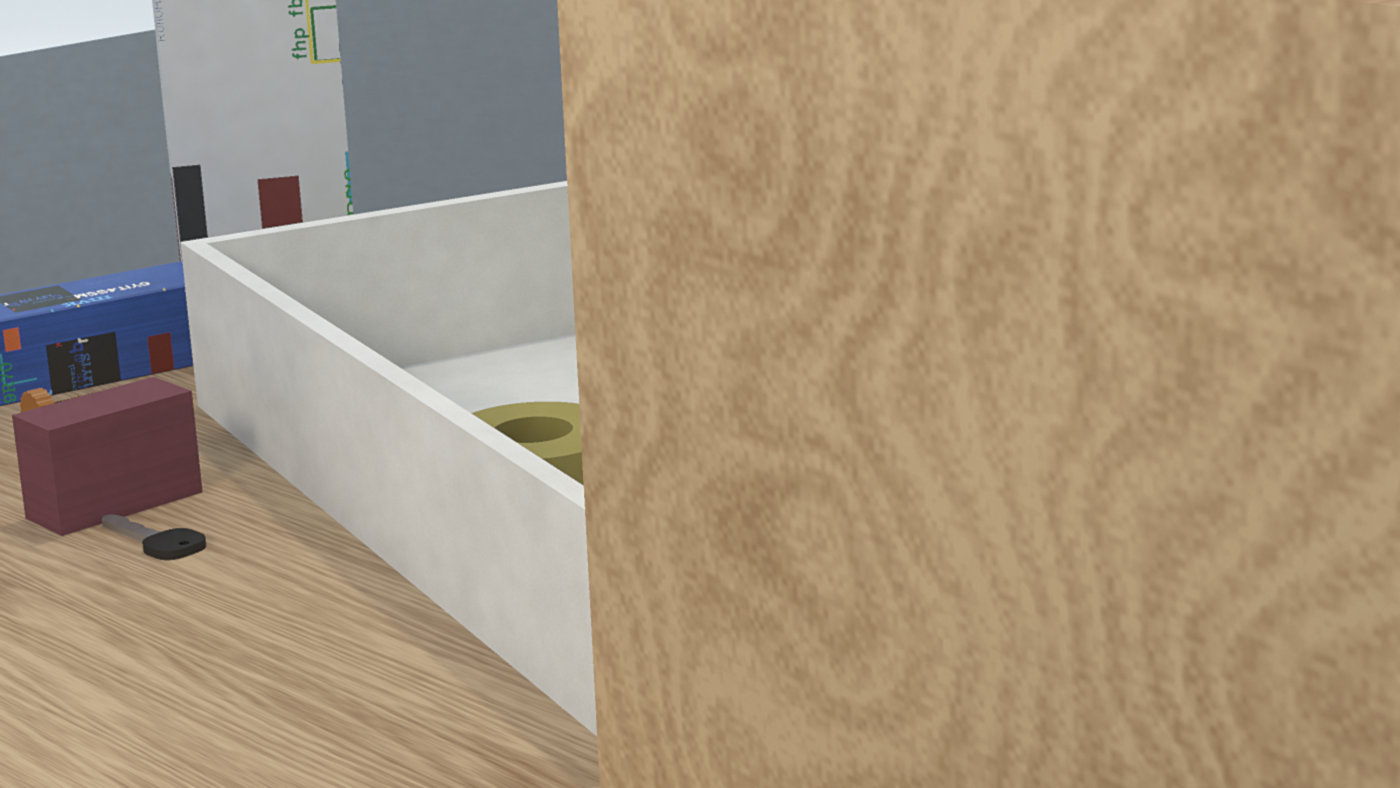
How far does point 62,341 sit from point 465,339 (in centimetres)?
18.1

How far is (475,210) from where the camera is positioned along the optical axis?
1.103m

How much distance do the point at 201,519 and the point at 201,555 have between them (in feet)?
0.126

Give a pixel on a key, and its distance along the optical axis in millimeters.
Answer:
(159, 540), 906 millimeters

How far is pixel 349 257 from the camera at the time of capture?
1079mm

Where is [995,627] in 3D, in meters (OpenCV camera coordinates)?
(0.063, 0.049, 0.511)

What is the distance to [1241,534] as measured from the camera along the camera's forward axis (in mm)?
451

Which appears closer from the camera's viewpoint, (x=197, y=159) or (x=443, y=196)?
(x=197, y=159)

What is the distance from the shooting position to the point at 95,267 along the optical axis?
392.9 cm

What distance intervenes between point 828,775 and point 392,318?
0.569 metres

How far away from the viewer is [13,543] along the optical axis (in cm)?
91.9

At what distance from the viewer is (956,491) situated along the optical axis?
511 mm

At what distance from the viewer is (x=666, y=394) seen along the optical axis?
585 millimetres

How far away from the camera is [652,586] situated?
60.9 centimetres

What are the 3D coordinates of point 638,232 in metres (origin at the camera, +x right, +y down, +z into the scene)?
(-0.015, -0.039, 0.579)

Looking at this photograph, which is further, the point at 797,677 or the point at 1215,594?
the point at 797,677

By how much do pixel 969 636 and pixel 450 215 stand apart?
0.619m

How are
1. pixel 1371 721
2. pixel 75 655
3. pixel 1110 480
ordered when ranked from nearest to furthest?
pixel 1371 721 < pixel 1110 480 < pixel 75 655
